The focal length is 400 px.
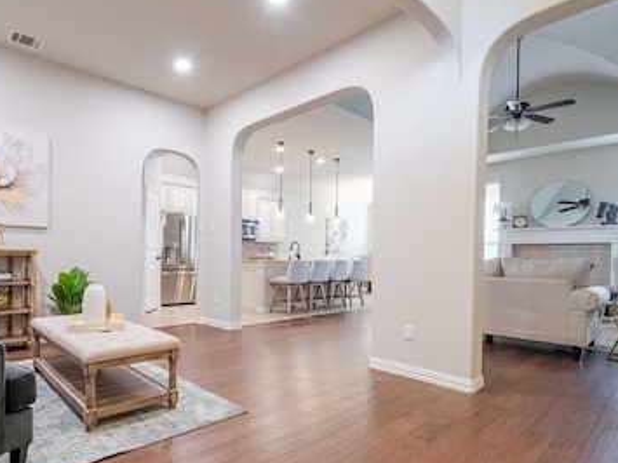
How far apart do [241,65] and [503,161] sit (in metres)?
5.73

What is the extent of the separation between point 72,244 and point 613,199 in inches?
319

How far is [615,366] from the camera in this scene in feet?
13.1

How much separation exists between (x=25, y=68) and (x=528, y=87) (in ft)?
24.1

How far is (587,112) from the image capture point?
6996 mm

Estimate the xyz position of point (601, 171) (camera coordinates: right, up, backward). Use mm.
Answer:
(4664, 906, -7434)

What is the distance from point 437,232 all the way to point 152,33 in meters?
3.11

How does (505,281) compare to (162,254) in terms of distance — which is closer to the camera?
(505,281)

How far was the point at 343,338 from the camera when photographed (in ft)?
16.1

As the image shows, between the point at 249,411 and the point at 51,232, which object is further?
the point at 51,232

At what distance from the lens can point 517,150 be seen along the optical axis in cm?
759

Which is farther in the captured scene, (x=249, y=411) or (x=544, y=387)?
(x=544, y=387)

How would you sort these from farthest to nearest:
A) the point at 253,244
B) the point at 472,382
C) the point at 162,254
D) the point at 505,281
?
1. the point at 253,244
2. the point at 162,254
3. the point at 505,281
4. the point at 472,382

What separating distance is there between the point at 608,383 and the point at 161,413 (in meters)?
3.41

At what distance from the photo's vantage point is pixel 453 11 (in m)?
3.19

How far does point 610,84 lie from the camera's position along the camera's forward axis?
6899 mm

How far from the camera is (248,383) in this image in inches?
116

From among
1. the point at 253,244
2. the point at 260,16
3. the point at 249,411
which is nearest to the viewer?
the point at 249,411

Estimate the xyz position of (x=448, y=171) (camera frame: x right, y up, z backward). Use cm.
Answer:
(100, 42, -326)

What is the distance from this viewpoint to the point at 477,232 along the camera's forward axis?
10.4 ft

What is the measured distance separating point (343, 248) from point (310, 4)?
8.58 meters

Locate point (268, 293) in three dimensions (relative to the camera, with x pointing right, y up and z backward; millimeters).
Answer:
(-774, -1138, -7074)

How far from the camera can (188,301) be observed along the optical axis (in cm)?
802
